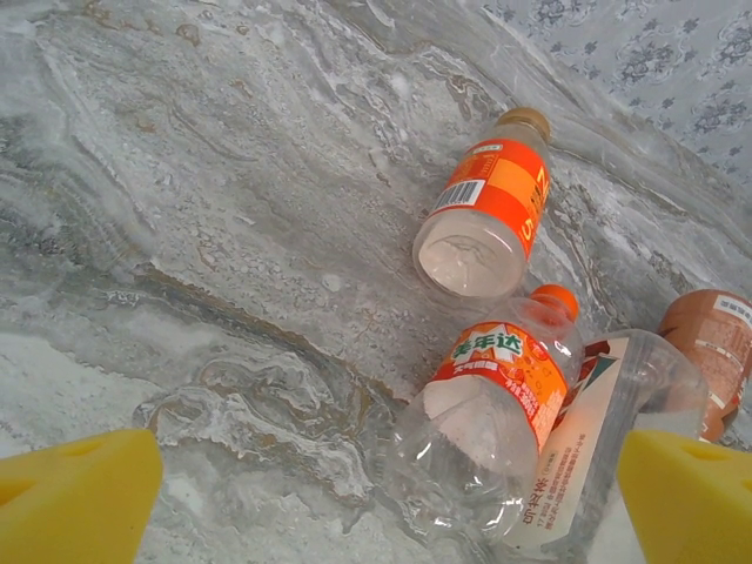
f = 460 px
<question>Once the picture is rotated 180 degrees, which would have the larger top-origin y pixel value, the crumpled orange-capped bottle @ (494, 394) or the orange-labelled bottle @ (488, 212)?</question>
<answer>The orange-labelled bottle.</answer>
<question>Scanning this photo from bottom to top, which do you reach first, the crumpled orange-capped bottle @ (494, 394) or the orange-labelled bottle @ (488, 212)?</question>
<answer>The crumpled orange-capped bottle.</answer>
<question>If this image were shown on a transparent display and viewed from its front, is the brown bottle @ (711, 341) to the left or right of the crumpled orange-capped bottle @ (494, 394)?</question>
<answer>Right.</answer>
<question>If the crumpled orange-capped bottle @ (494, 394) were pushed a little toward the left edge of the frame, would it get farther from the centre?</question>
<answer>No.</answer>
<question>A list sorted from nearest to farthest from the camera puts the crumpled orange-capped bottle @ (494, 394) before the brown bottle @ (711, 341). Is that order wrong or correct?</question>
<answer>Correct.</answer>
